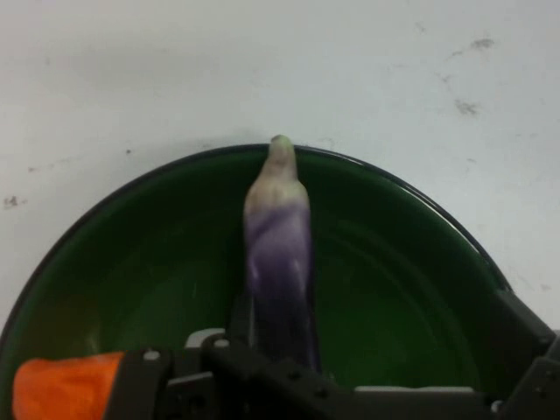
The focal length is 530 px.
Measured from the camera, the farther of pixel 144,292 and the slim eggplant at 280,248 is pixel 144,292.
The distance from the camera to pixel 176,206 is 24 centimeters.
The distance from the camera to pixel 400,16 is 28 centimeters.
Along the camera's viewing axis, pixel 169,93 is 27 centimeters out.
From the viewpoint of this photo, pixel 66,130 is 27 centimeters away.
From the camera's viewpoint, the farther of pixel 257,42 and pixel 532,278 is pixel 257,42.
